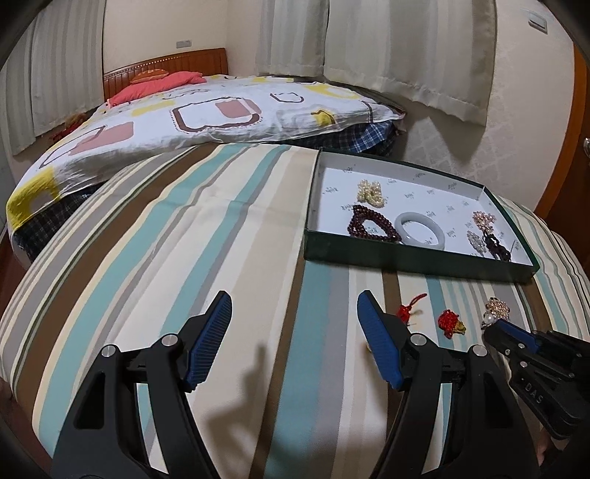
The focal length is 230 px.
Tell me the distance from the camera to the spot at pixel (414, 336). around 0.072 metres
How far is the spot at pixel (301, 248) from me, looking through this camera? around 0.224 metres
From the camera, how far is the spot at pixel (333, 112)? around 0.689 metres
